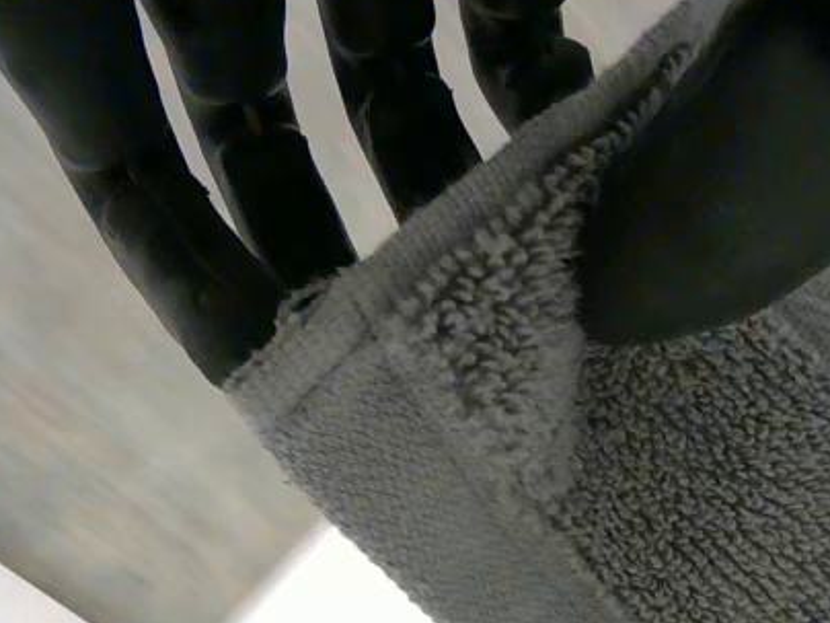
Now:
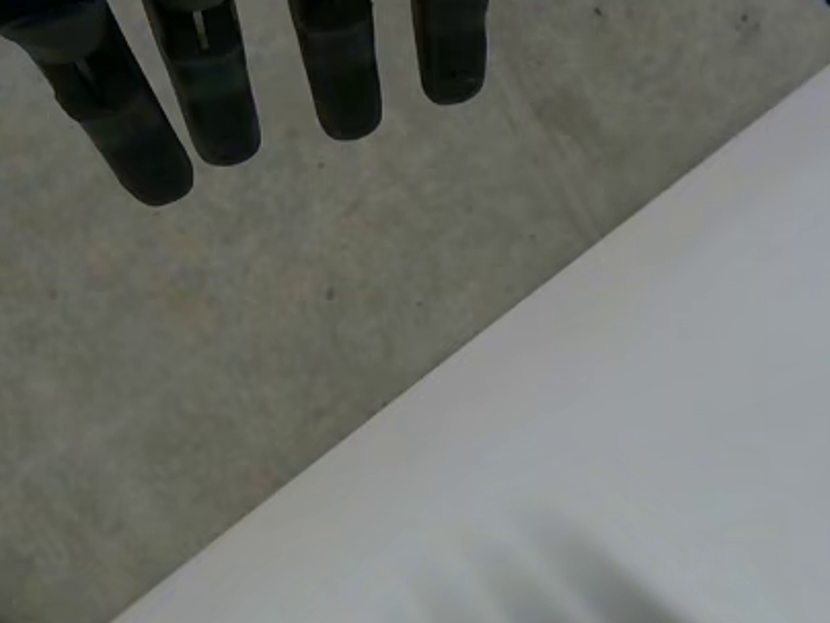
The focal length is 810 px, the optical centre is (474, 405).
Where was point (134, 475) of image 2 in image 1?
[233, 485]
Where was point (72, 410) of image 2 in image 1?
[168, 431]
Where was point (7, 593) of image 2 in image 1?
[131, 613]
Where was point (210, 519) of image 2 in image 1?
[309, 516]
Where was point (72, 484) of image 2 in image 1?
[177, 501]
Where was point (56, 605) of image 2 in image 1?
[178, 618]
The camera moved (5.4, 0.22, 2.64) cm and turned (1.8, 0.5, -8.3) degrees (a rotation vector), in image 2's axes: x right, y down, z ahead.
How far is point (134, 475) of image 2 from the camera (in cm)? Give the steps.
Match in image 1: (233, 485)
Lens distortion: small
With the camera's turn undone = (233, 485) rotated by (-1.8, -0.5, 8.3) degrees = (214, 475)
Parallax in x = 214 − 134 = 80 px
Pixels from centre = 214 − 474 = -260 px
Depth = (focal length × move right − pixels from centre × move ahead) ÷ parallax = (810 × 5.4 − (-260) × 2.64) ÷ 80 = (4374 − (-686.4)) ÷ 80 = 5060.4 ÷ 80 = 63.3 cm
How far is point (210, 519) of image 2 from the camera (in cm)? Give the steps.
Match in image 1: (309, 516)
Lens distortion: small
With the camera's turn undone = (309, 516) rotated by (-1.8, -0.5, 8.3) degrees = (285, 516)
Parallax in x = 285 − 210 = 75 px
Pixels from centre = 285 − 474 = -189 px
Depth = (focal length × move right − pixels from centre × move ahead) ÷ parallax = (810 × 5.4 − (-189) × 2.64) ÷ 75 = (4374 − (-498.96)) ÷ 75 = 4872.96 ÷ 75 = 65.0 cm
